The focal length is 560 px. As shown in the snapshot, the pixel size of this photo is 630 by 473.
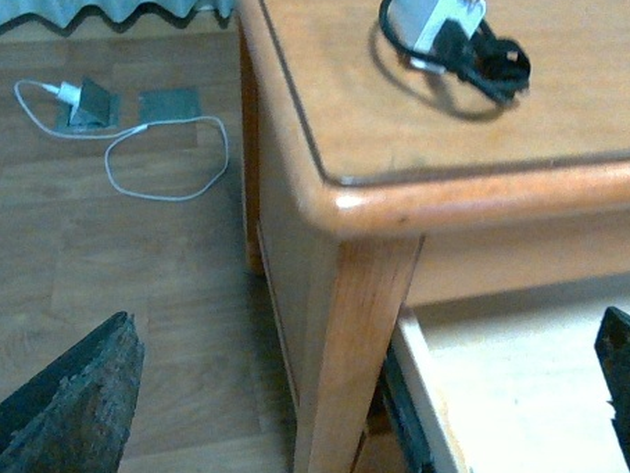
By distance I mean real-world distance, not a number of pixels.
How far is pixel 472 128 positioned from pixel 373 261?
2.77 inches

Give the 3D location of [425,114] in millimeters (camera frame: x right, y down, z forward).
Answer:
(47, -52, 234)

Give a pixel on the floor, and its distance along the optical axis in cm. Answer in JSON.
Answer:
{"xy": [17, 260], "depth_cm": 84.2}

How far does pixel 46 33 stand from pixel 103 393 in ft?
4.87

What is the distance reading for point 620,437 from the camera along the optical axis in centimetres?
9.3

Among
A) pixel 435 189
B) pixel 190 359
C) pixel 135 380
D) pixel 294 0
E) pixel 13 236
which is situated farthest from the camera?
pixel 13 236

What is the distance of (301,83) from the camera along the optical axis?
24.5cm

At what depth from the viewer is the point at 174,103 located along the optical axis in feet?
3.81

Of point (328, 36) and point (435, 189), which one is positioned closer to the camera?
point (435, 189)

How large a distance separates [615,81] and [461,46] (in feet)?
0.32

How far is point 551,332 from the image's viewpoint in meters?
0.40

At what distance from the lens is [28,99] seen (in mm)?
1130

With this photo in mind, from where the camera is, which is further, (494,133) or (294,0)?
(294,0)

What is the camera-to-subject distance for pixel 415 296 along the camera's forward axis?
276 millimetres

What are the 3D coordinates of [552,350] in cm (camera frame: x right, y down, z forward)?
(16.8, 8.0, 39.2)

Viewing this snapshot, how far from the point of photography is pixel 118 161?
101.6 centimetres

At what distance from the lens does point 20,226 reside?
889 mm

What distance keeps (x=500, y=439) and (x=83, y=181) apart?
848 millimetres
